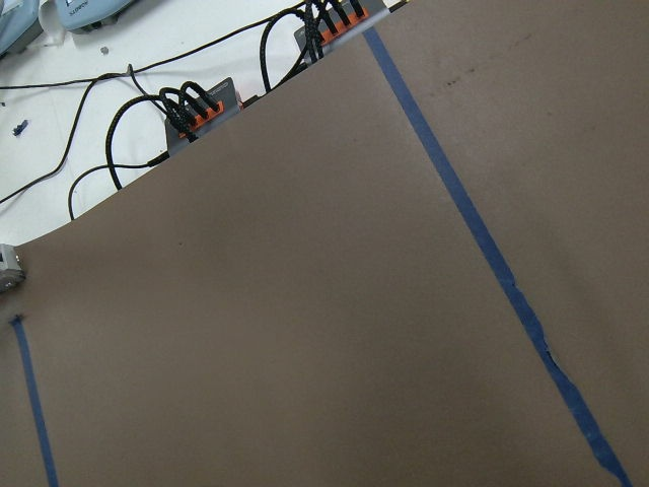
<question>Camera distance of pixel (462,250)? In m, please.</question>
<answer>about 0.316 m</answer>
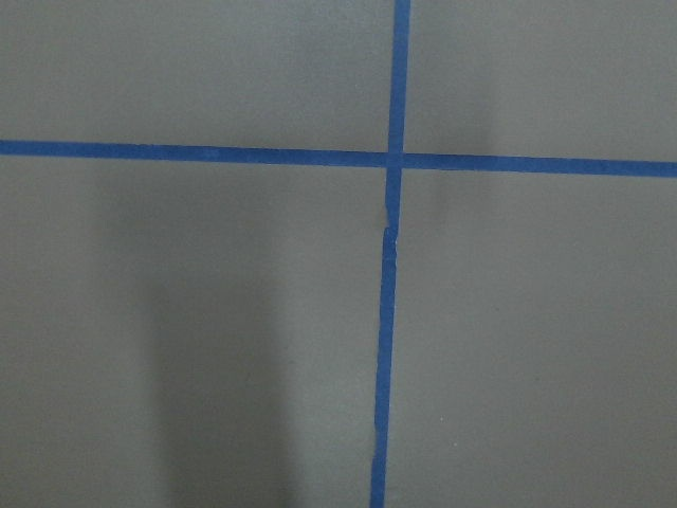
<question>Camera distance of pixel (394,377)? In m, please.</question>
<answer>about 0.336 m</answer>
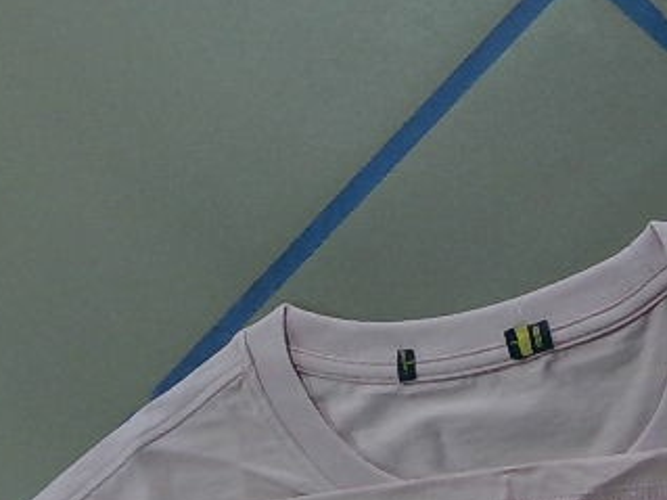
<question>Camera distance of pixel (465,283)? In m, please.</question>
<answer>about 0.378 m</answer>
